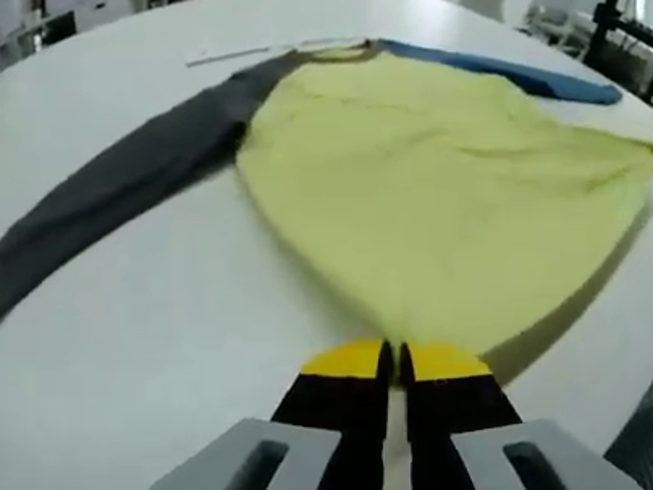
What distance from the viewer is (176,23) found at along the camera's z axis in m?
0.591

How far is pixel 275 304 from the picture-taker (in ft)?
0.630

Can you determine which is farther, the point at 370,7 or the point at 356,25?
the point at 370,7

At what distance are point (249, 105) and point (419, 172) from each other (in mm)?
178

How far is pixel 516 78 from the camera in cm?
37.2

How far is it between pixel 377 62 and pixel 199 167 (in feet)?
0.857

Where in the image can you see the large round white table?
[104, 351]

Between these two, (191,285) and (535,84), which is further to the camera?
(535,84)

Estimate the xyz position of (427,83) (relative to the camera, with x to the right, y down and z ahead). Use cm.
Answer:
(11.0, -18.1, 34.3)

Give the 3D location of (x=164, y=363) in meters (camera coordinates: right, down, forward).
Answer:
(-0.093, 0.068, 0.170)

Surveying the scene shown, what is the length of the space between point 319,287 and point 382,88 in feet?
0.794

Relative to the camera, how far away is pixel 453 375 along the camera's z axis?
8.8cm

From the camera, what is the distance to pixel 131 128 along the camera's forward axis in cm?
31.0

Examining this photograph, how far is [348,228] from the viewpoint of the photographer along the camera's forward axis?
21.3 centimetres

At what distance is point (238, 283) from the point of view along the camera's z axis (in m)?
0.201

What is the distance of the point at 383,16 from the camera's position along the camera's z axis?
57.9 cm

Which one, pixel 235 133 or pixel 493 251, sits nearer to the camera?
pixel 493 251

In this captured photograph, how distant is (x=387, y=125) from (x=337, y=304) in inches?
6.90
